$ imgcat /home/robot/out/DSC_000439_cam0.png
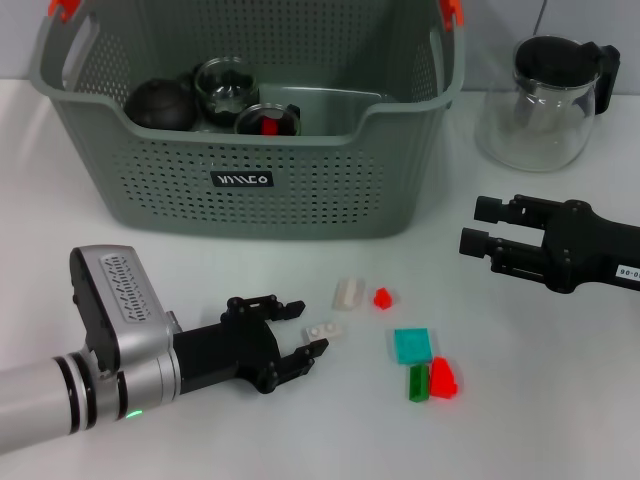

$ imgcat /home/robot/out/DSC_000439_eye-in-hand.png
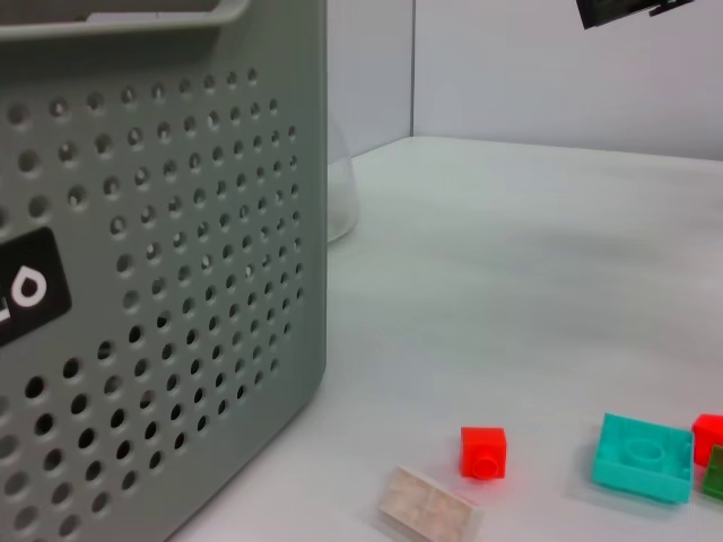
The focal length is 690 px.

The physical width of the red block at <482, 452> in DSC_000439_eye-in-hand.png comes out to 16 millimeters.
